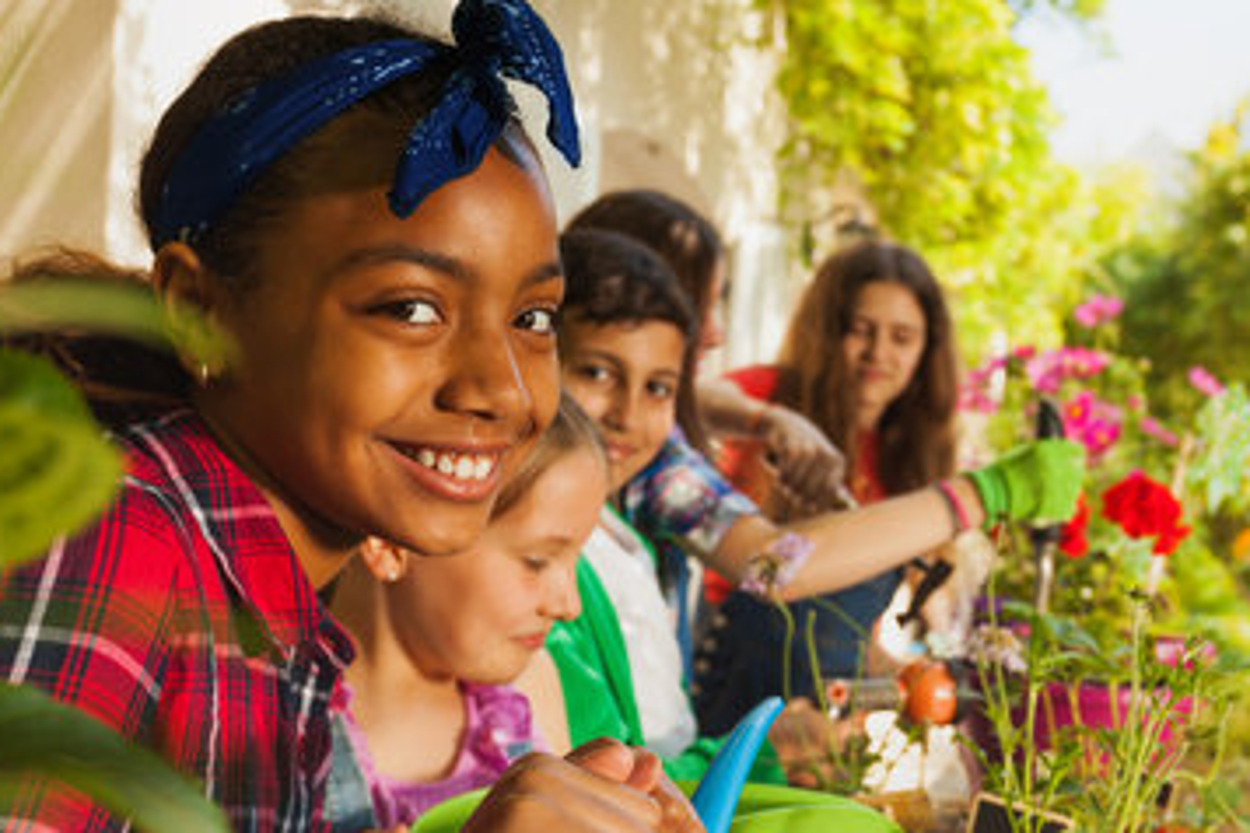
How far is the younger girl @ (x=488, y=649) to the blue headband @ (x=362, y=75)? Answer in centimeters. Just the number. 45.3
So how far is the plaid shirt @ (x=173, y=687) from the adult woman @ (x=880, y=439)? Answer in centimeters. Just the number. 182.2
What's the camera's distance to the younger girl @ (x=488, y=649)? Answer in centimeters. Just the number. 124.3
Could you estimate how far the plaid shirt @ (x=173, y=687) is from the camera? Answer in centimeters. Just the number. 81.0
